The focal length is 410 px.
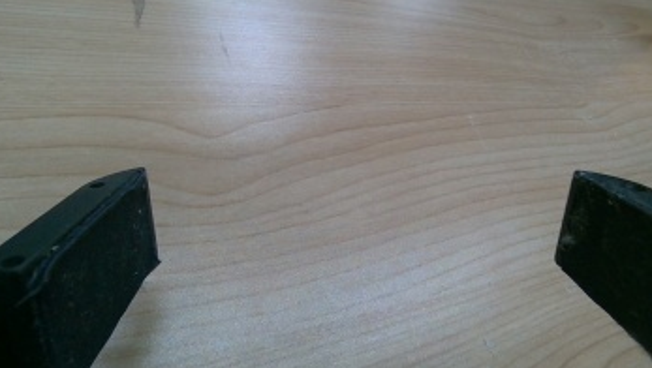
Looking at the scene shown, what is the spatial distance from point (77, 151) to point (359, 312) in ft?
0.379

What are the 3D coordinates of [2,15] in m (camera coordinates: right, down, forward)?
(-0.144, -0.075, 0.174)

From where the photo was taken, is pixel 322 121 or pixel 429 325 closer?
pixel 429 325

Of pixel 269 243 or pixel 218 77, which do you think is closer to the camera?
pixel 269 243

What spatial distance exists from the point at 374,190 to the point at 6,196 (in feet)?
0.430

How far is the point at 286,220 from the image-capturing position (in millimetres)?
150

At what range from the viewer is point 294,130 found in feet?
0.590

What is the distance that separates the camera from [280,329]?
0.413ft

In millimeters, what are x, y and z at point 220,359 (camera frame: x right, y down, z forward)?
(-30, 50, 116)

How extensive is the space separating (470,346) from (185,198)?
4.38 inches

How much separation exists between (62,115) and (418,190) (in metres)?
0.146

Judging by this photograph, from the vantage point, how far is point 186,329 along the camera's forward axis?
11.8 centimetres

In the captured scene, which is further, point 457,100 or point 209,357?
point 457,100

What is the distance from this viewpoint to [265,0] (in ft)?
0.786

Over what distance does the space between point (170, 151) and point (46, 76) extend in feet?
0.207

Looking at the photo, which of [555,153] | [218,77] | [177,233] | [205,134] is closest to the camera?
[177,233]

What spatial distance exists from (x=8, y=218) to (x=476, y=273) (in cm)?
16.2

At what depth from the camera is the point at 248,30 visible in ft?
0.712

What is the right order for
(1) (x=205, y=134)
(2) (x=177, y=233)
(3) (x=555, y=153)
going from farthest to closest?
(3) (x=555, y=153) > (1) (x=205, y=134) > (2) (x=177, y=233)

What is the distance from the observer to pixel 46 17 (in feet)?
0.594

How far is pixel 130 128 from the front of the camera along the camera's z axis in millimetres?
156

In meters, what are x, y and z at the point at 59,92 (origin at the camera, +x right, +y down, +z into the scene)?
(-0.107, -0.037, 0.157)

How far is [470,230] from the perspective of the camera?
0.564 ft
